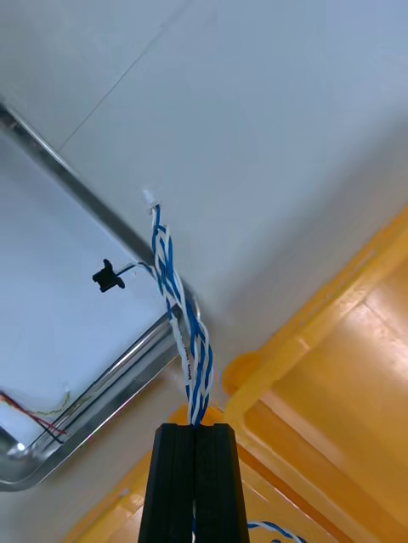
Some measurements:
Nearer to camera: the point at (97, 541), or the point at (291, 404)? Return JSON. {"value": "point at (97, 541)"}
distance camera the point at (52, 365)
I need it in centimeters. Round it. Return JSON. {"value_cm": 31}
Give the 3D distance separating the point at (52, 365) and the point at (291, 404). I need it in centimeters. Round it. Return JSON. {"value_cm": 23}
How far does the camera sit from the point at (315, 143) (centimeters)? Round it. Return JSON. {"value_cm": 28}
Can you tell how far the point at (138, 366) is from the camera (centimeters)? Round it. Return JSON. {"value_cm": 29}
